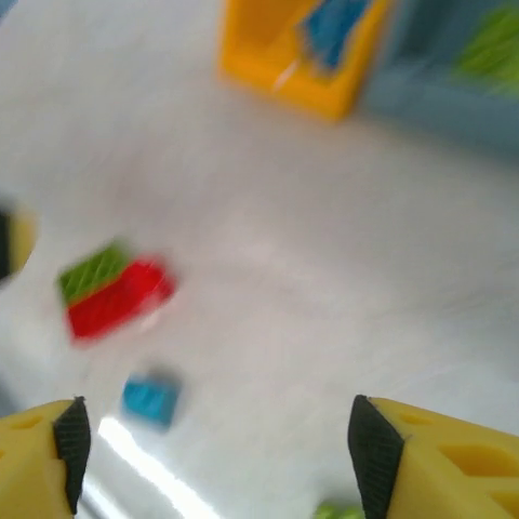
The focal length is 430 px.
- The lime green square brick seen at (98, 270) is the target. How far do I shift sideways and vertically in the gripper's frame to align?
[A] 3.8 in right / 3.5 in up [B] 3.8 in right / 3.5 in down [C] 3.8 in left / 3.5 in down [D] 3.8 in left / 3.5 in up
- C
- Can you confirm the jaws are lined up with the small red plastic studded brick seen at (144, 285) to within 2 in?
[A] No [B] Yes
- A
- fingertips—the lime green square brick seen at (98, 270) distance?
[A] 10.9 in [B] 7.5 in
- A
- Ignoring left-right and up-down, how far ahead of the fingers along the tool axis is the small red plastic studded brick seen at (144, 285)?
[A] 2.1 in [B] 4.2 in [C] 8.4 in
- C
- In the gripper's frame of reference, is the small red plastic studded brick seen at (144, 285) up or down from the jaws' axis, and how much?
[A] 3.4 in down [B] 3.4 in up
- A
